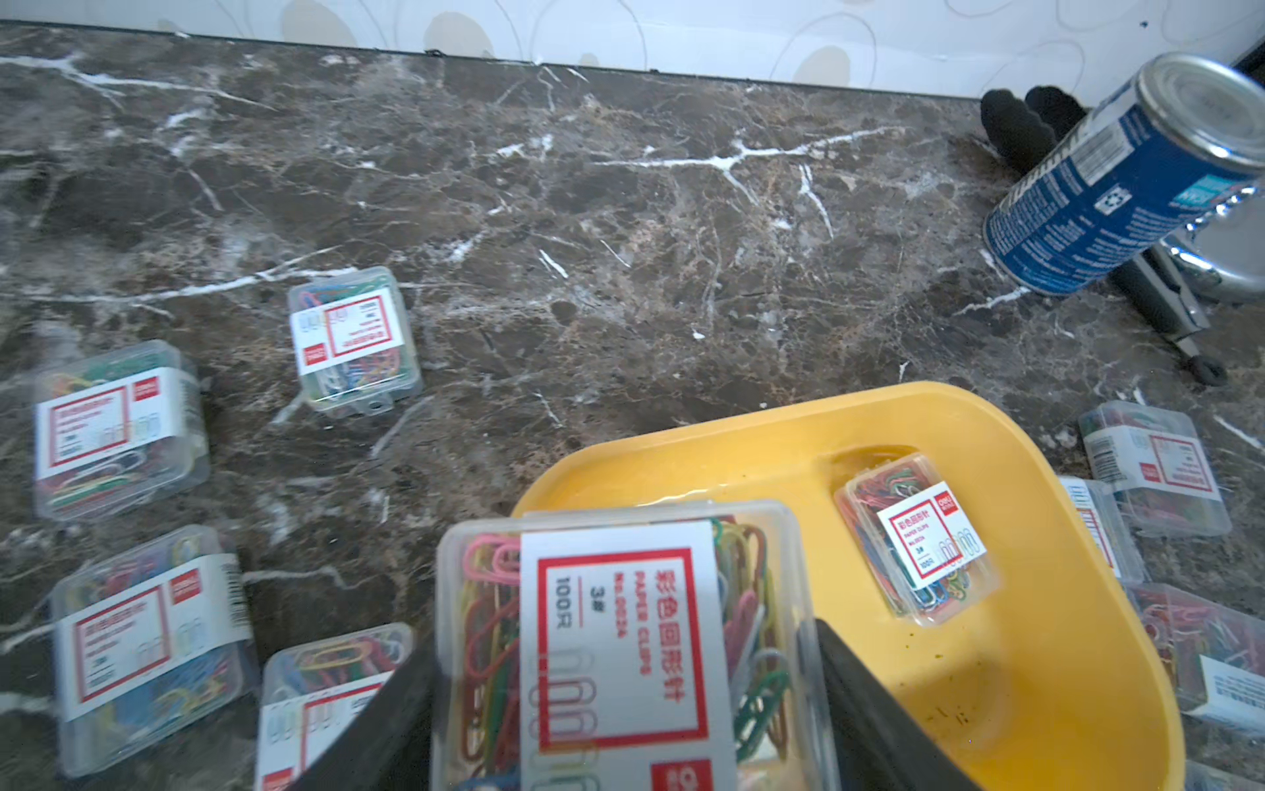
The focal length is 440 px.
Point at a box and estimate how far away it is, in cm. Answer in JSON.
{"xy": [626, 630], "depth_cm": 6.9}
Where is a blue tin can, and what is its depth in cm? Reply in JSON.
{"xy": [1122, 193], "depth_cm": 26.5}
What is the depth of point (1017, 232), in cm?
31.9
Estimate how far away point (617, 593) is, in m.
0.071
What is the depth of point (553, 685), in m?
0.066
